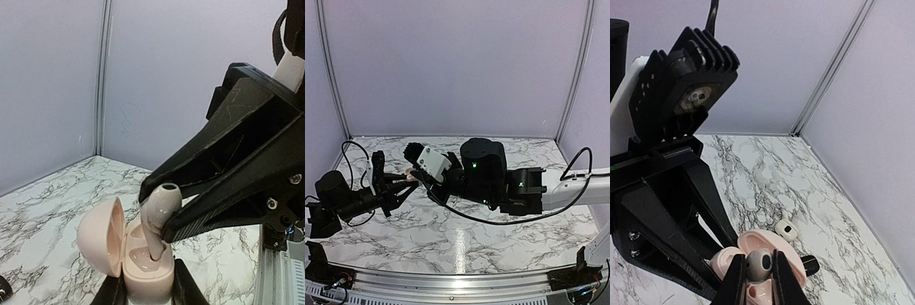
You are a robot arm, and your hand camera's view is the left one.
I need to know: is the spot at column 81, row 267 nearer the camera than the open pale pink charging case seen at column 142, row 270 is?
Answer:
No
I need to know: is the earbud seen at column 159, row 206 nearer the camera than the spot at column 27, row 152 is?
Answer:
Yes
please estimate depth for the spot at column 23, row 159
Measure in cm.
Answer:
About 62.9 cm
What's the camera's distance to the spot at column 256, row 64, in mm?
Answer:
About 623 mm
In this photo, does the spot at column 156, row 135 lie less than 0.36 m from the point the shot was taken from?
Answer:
No
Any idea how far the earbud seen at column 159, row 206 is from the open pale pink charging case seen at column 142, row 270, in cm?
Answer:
About 2.5 cm
